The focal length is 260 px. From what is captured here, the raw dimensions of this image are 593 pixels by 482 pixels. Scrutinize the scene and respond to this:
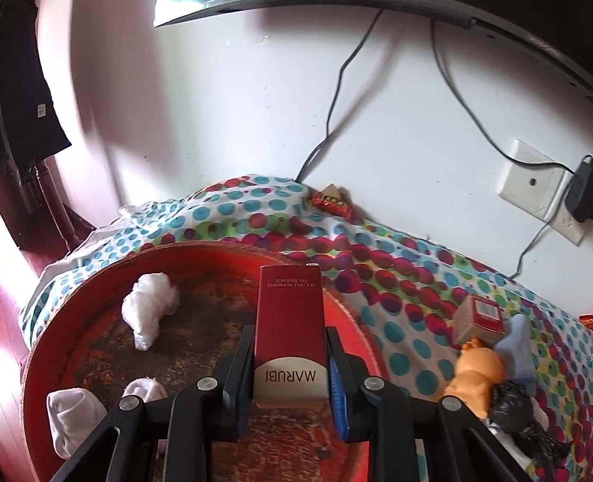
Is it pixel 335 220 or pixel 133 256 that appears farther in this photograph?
pixel 335 220

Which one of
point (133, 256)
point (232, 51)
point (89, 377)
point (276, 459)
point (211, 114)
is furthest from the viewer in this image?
point (211, 114)

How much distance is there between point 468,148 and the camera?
0.278 m

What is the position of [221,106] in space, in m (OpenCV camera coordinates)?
(-0.132, -0.248, 0.422)

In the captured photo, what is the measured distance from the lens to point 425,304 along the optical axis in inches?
11.04

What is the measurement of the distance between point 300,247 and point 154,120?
487mm

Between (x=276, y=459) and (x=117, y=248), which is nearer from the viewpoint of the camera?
(x=276, y=459)

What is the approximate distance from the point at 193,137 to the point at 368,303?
18.24 inches

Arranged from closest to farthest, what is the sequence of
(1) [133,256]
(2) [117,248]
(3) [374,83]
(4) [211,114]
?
1. (1) [133,256]
2. (3) [374,83]
3. (4) [211,114]
4. (2) [117,248]

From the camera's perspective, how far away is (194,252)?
27.6 centimetres

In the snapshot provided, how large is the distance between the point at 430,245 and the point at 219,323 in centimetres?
31.6

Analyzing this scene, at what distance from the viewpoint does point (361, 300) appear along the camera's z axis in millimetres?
269

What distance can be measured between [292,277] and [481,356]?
8.05 inches

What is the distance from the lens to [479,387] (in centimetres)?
15.2

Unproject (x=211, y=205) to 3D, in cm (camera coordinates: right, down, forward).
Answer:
(-12.0, -5.1, 35.7)

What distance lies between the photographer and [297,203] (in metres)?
0.389

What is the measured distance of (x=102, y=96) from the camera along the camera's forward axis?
55.1 centimetres

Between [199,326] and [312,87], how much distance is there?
0.347m

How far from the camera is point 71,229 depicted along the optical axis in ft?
2.616

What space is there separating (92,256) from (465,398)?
0.729m

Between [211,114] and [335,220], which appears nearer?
[335,220]

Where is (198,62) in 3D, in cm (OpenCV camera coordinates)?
(-17.8, -33.9, 38.5)

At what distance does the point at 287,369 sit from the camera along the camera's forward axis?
0.086m
